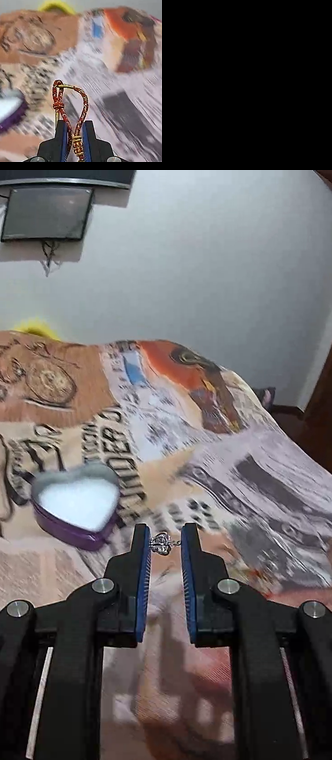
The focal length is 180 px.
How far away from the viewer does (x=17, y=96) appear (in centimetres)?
36.4

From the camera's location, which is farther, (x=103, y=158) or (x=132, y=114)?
(x=132, y=114)

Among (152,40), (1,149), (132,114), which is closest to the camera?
(1,149)

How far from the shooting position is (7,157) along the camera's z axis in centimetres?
23.0

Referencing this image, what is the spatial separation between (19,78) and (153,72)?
0.335 meters

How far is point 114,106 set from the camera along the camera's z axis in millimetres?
325

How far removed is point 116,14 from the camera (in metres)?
0.772

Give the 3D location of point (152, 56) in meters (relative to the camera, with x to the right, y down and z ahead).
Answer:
(0.226, -0.077, 0.535)

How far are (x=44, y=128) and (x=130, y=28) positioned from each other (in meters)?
0.546

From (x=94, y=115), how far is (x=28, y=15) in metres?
0.625

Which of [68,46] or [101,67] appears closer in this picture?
[101,67]

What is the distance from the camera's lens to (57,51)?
0.672 meters

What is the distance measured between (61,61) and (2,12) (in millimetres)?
1284

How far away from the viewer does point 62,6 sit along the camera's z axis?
1.390m

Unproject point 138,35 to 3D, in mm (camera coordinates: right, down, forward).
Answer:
(210, -165, 632)

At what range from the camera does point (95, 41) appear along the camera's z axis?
1.884 ft

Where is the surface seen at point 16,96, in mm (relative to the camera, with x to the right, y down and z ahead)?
(-134, 32, 364)

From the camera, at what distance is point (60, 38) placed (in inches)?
28.39

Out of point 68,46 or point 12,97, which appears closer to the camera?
point 12,97

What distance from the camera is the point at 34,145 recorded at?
0.252m

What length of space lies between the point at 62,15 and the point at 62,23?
81mm

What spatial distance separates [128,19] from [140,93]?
0.464m

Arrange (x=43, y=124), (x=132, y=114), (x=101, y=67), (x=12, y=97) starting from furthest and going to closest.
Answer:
(x=101, y=67) → (x=12, y=97) → (x=132, y=114) → (x=43, y=124)
